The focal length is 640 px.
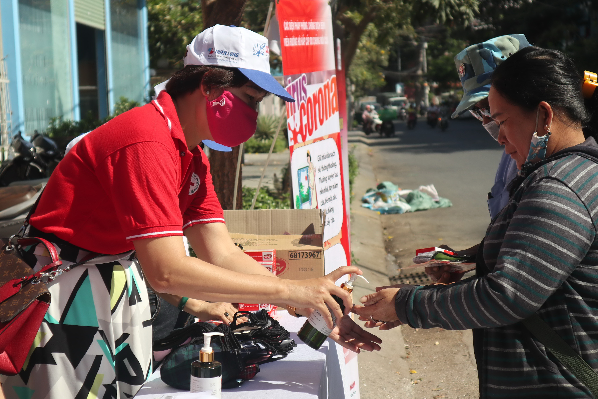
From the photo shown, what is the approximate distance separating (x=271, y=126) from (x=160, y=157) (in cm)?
2065

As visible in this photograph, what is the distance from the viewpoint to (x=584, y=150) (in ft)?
5.63

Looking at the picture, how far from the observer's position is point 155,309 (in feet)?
7.54

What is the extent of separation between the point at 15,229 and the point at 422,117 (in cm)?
5246

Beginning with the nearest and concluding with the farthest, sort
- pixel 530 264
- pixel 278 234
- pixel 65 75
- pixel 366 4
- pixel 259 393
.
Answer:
1. pixel 530 264
2. pixel 259 393
3. pixel 278 234
4. pixel 366 4
5. pixel 65 75

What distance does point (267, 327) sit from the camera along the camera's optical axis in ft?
7.60

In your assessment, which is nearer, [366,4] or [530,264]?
[530,264]

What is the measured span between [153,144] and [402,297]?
85 centimetres

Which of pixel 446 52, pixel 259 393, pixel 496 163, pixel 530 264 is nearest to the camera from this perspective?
pixel 530 264

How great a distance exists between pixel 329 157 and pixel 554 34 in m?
26.7

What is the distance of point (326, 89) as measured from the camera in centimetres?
438

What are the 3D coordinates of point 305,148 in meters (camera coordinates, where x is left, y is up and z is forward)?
(-0.04, 0.31, 3.96)

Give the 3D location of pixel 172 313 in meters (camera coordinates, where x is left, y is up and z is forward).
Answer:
(0.50, -0.45, 2.50)

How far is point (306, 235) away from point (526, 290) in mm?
1607

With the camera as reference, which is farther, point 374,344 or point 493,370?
point 374,344

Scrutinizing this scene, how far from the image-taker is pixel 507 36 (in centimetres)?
289

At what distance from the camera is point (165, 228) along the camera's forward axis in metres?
1.80

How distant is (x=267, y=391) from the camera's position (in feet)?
6.53

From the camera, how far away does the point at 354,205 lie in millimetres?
11298

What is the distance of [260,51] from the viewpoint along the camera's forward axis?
2.19 metres

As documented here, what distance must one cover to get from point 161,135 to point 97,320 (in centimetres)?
62

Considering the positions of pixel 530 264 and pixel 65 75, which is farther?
pixel 65 75

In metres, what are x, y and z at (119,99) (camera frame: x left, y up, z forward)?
(3.98, 2.23, 14.05)
